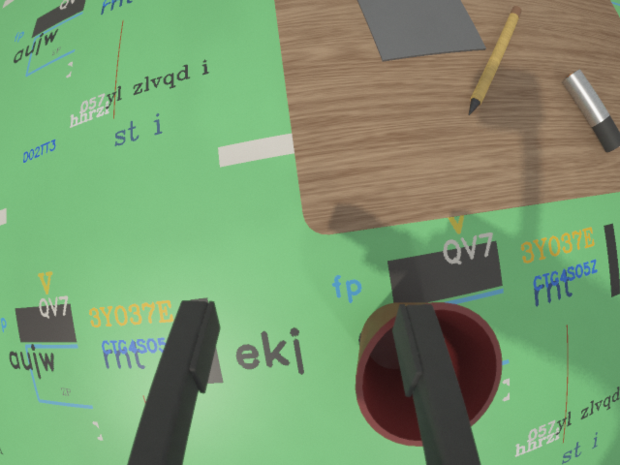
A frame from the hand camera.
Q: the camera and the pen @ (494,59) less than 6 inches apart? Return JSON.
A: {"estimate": false}
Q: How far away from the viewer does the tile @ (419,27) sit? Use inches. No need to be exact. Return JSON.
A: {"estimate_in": 9}
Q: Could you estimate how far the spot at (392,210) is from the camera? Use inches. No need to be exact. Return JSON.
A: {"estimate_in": 9}
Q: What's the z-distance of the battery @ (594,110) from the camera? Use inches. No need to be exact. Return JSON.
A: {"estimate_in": 8}
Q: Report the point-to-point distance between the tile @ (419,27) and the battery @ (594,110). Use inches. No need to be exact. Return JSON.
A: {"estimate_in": 6}
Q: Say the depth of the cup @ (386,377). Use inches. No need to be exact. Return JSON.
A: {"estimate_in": 7}
